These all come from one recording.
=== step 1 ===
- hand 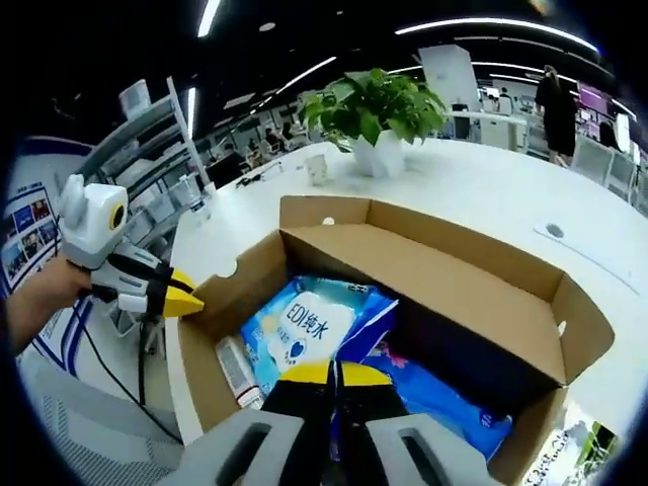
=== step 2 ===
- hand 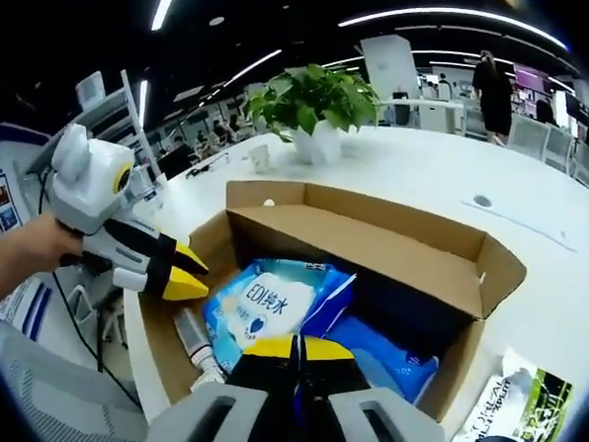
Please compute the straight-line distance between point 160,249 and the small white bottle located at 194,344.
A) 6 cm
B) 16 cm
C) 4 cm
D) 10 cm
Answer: D
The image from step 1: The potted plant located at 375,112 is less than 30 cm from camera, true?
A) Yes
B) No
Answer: B
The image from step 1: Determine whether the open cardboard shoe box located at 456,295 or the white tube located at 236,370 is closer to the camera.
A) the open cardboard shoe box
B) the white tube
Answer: A
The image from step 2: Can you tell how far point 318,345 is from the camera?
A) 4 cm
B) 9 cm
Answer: B
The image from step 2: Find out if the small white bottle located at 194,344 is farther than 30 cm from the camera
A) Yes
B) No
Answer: B
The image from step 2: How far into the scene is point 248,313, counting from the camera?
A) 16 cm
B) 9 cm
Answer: A
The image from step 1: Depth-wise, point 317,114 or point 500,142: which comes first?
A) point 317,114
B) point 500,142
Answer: A
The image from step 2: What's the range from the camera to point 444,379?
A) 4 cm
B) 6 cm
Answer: B
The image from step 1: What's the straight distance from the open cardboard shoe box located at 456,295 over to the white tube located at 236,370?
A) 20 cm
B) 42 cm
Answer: A
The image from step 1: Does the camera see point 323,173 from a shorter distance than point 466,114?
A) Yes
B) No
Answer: A
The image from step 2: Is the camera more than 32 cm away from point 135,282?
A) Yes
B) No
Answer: B
